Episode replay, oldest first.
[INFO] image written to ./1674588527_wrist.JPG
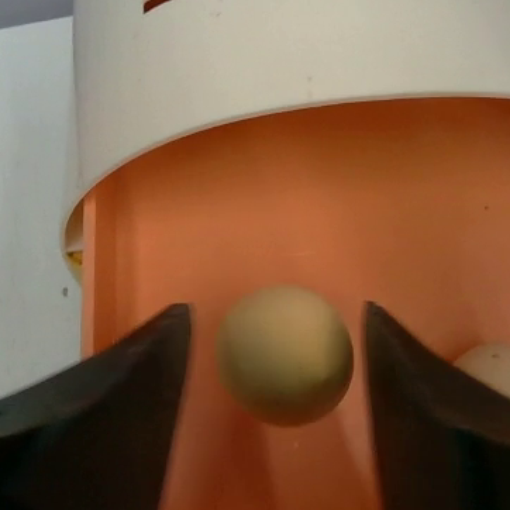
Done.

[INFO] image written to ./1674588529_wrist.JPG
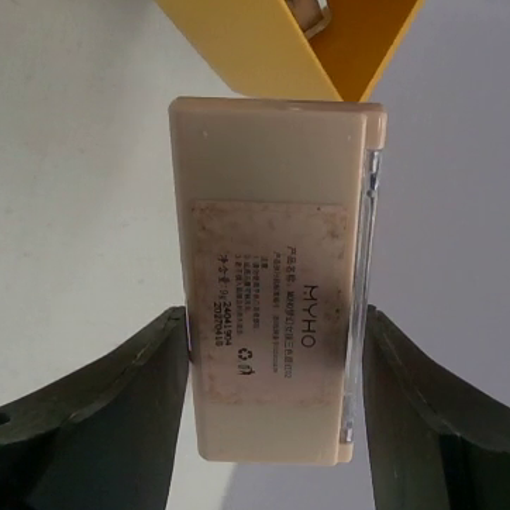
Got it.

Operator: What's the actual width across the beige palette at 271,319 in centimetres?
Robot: ~4 centimetres.
